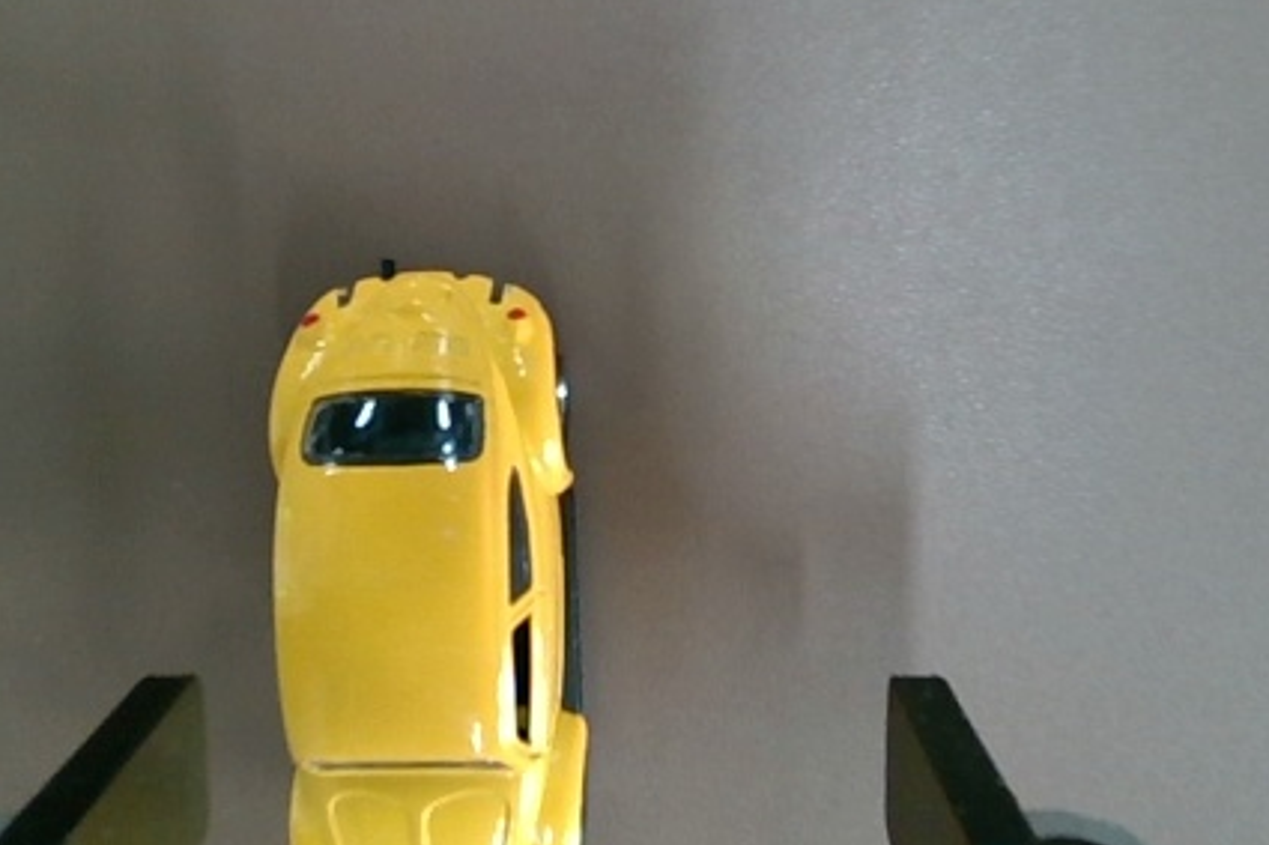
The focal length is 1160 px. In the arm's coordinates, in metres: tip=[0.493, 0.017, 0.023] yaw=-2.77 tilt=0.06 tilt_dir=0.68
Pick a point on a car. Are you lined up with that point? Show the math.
Car: pixel (422, 586)
Where the gripper would land: (557, 665)
Offset right in the picture: about -0.017 m
Offset up in the picture: about 0.018 m
Picture right, in the arm's axes = (cos(yaw), sin(yaw)) = (cos(-2.77), sin(-2.77)) = (-0.932, -0.363)
Picture up, in the arm's axes = (-sin(yaw), cos(yaw)) = (0.363, -0.932)
Move = offset right * picture right + offset up * picture up = -0.017 * (-0.932, -0.363) + 0.018 * (0.363, -0.932) = (0.022, -0.011) m
Goal = tip + move = (0.493, 0.017) + (0.022, -0.011) = (0.515, 0.006) m
Distance to move = sqrt(0.022^2 + (-0.011)^2) = 0.025 m
Lined up (within 0.02 m)? 0.025 >= 0.02, so no
